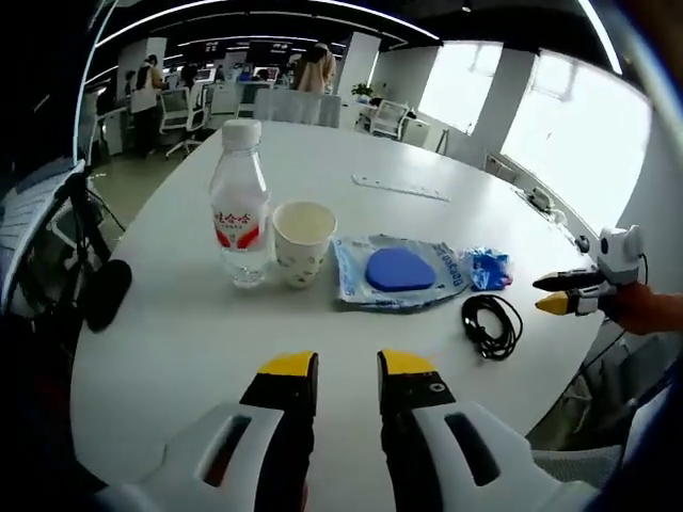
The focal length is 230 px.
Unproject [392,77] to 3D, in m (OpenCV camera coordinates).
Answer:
(1.131, -4.512, 4.369)

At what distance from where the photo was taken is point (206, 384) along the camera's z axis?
0.487ft

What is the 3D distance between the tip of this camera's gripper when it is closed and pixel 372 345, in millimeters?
116

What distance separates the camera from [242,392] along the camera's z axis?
0.514 ft

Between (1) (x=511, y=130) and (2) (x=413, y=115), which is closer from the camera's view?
(1) (x=511, y=130)

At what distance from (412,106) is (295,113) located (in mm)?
4194

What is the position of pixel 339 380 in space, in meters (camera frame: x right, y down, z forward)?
(-0.008, 0.120, 0.190)

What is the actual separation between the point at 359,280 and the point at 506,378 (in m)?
0.252

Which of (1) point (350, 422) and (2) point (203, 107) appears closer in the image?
(1) point (350, 422)

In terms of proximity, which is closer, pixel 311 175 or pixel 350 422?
pixel 350 422

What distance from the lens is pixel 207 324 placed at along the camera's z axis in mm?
192

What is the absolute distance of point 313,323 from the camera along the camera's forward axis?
230 millimetres

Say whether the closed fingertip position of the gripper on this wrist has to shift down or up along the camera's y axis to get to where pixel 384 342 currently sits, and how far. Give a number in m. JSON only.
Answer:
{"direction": "down", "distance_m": 0.047}

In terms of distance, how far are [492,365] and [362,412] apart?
189 millimetres

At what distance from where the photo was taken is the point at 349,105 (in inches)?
108.71

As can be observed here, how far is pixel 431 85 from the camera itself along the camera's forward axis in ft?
10.881

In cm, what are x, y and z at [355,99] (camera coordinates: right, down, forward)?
(13.0, -249.3, 302.6)

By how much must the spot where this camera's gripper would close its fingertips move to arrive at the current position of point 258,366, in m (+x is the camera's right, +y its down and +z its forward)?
(-0.080, 0.054, 0.055)

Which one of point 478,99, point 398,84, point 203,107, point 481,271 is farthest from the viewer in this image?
point 398,84

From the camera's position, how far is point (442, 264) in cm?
34.0

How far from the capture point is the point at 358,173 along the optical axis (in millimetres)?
560

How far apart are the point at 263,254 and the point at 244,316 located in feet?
0.225

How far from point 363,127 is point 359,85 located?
2.609 ft

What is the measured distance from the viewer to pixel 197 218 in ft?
0.980

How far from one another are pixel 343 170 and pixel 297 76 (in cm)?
240.2

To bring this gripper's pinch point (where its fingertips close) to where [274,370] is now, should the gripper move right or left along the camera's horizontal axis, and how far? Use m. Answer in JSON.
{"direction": "left", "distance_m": 0.029}

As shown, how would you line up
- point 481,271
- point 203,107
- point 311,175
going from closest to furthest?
point 481,271, point 311,175, point 203,107
